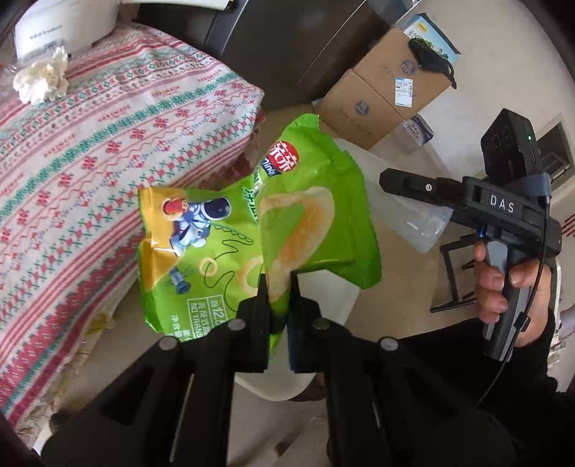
Operator: how far away is the surface at (x=267, y=326) from the white bin seen at (x=280, y=390)
Robot: About 0.181 m
Operator: which is deeper the white bin seen at (x=280, y=390) or the green snack bag seen at (x=252, y=230)
Robot: The white bin
Operator: Roughly how far is the green snack bag seen at (x=252, y=230) from the bottle seen at (x=426, y=230) in the actual scene?
Robot: About 0.129 m
Operator: distance from camera to the bottle seen at (x=426, y=230)?
Robot: About 0.142 m
Operator: Can you tell how far the surface at (x=267, y=326) is from the camera?
Robot: About 0.077 m
Operator: How far is the surface at (x=385, y=267) from the surface at (x=170, y=141)?
Robot: About 0.797 m
